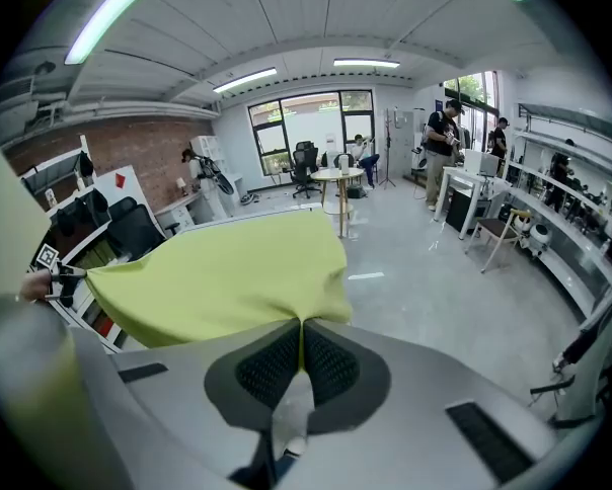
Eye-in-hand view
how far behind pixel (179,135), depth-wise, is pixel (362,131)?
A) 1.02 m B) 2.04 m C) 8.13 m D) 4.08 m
B) 2.04 m
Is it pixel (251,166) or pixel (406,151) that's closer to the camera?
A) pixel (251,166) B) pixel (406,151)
B) pixel (406,151)
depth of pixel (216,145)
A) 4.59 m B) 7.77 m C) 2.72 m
A) 4.59 m
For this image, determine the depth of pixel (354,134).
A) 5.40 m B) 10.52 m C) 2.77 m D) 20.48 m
A) 5.40 m
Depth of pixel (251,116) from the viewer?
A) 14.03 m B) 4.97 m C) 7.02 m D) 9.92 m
B) 4.97 m
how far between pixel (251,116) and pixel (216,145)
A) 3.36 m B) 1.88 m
B) 1.88 m
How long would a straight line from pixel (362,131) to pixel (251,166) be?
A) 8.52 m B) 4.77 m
B) 4.77 m
